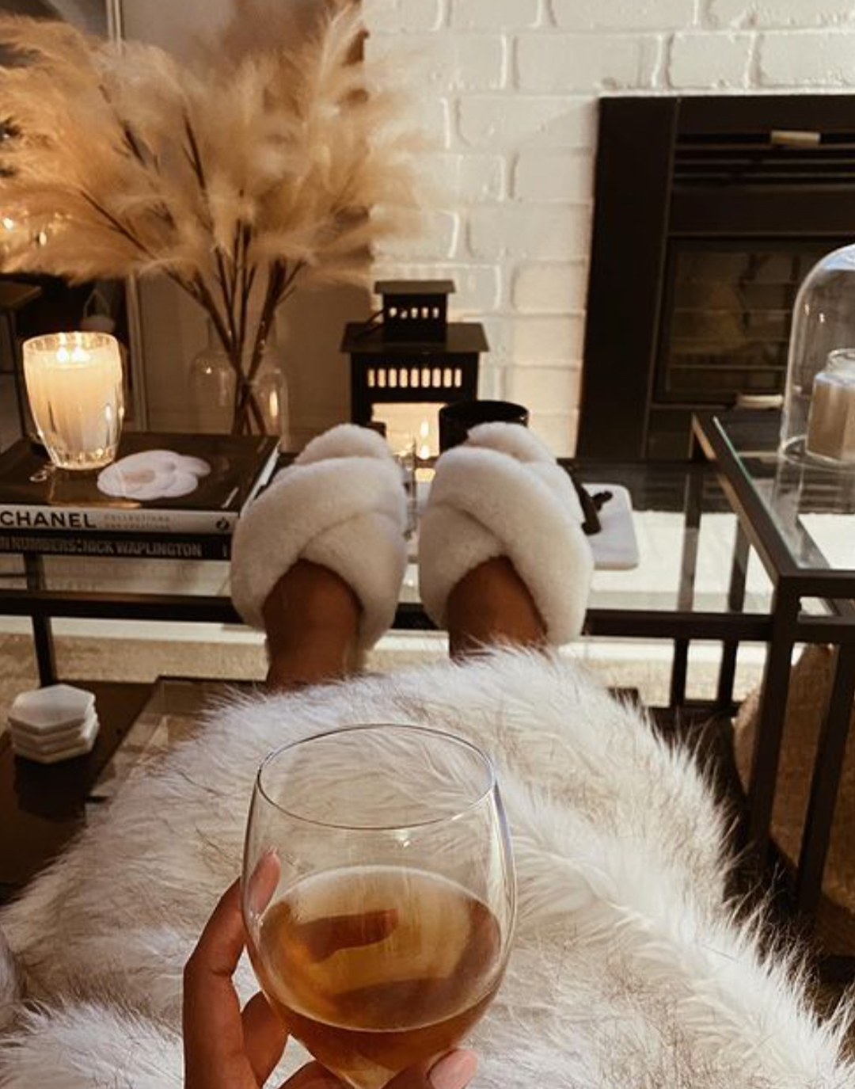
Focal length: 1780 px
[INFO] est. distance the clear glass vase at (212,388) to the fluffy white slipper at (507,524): 69 cm
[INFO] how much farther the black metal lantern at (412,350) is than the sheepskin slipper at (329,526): 46 cm
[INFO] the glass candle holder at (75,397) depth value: 131 cm
